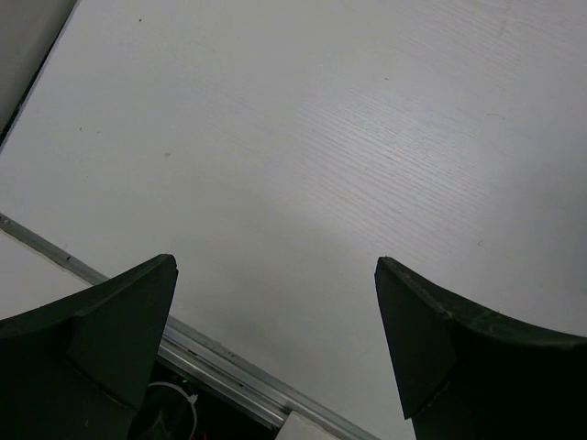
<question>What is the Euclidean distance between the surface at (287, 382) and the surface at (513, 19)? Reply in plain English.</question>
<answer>The 3D distance between the surface at (287, 382) and the surface at (513, 19) comes to 38.7 cm.</answer>
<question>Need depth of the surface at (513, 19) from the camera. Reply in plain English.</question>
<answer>The surface at (513, 19) lies at roughly 31.8 cm from the camera.</answer>
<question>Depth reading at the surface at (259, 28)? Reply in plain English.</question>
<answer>From the lens, the surface at (259, 28) is about 33.7 cm away.</answer>
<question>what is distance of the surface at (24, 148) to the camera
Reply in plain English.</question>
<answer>The surface at (24, 148) is at a depth of 35.7 cm.</answer>
